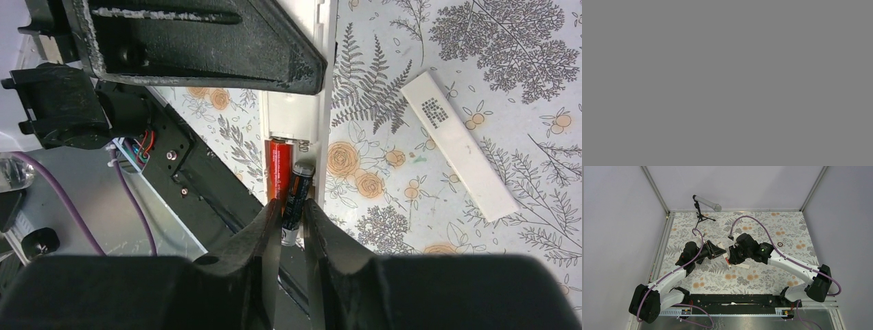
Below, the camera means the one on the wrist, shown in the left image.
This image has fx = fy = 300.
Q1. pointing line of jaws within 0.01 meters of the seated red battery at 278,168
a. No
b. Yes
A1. a

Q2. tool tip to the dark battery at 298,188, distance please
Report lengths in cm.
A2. 1.6 centimeters.

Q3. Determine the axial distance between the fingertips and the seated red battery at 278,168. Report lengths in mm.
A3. 7 millimeters.

